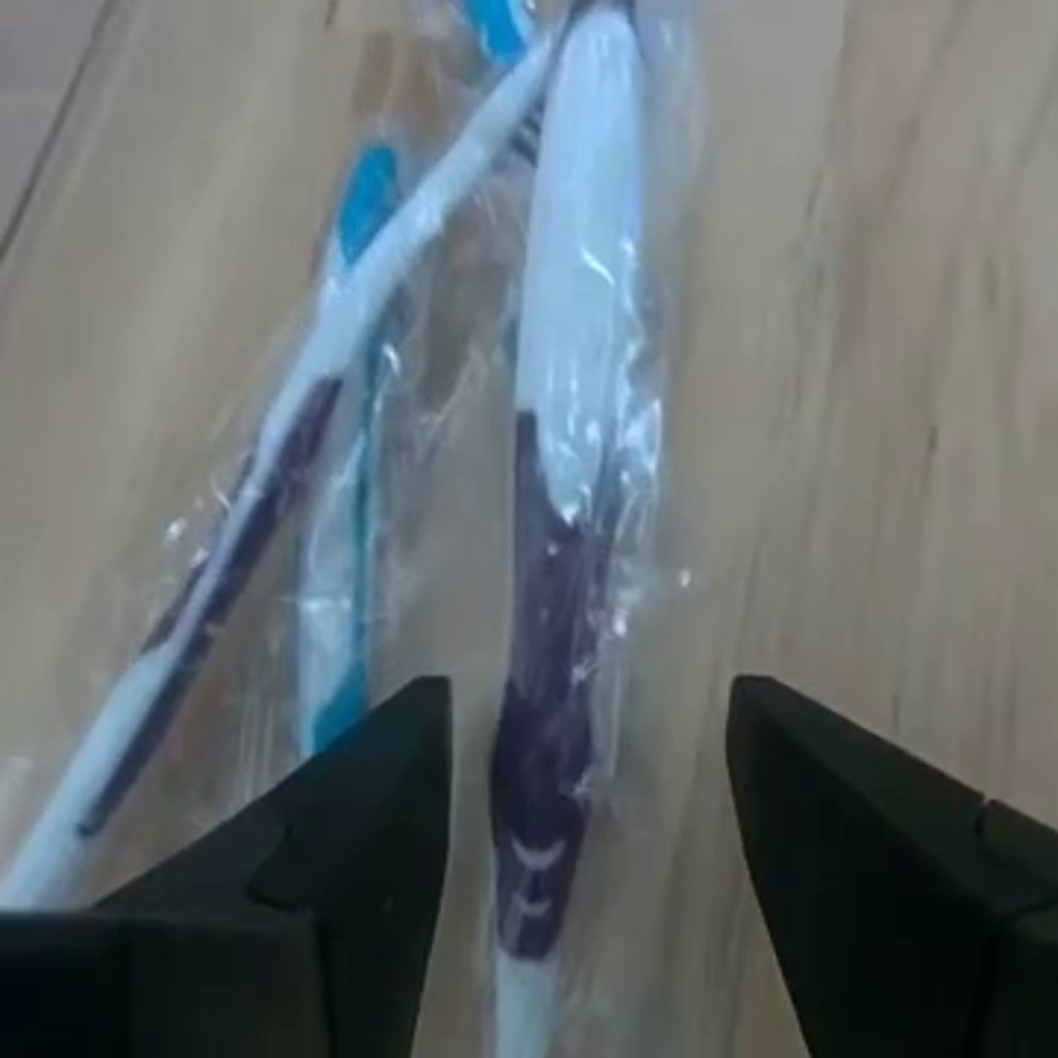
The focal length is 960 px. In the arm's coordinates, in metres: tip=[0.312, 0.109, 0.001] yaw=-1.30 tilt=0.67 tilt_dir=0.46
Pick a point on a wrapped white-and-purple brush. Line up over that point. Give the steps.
Wrapped white-and-purple brush: at (553, 589)
Where the gripper would land: (615, 716)
Gap right in the image: about -0.007 m
Gap up in the image: about 0.015 m
Image right, in the arm's axes = (cos(yaw), sin(yaw)) = (cos(-1.30), sin(-1.30)) = (0.267, -0.964)
Image up, in the arm's axes = (-sin(yaw), cos(yaw)) = (0.964, 0.267)
Move = gap right * image right + gap up * image up = -0.007 * (0.267, -0.964) + 0.015 * (0.964, 0.267) = (0.013, 0.011) m
New position = tip + move = (0.312, 0.109) + (0.013, 0.011) = (0.325, 0.120) m
Distance to move = sqrt(0.013^2 + 0.011^2) = 0.017 m
Already lined up (within 0.02 m)? 0.017 < 0.02, so yes
